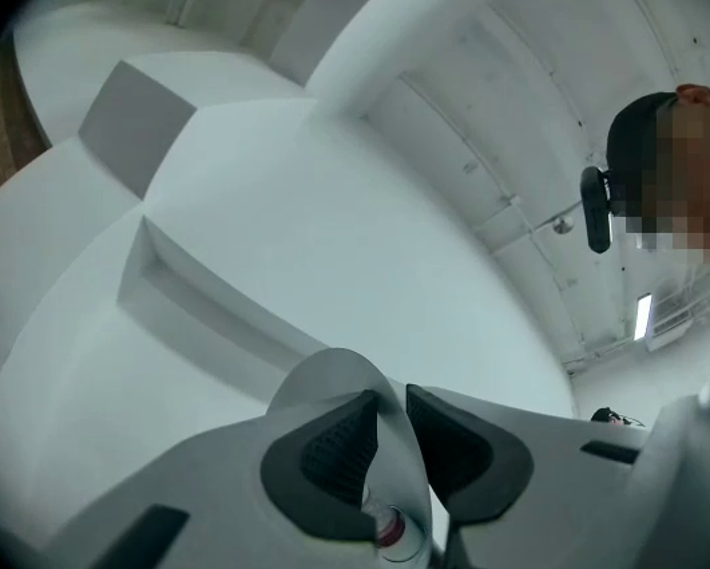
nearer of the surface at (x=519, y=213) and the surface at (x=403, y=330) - the surface at (x=403, y=330)
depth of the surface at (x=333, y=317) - 17.0 inches
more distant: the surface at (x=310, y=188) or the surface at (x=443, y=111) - the surface at (x=443, y=111)
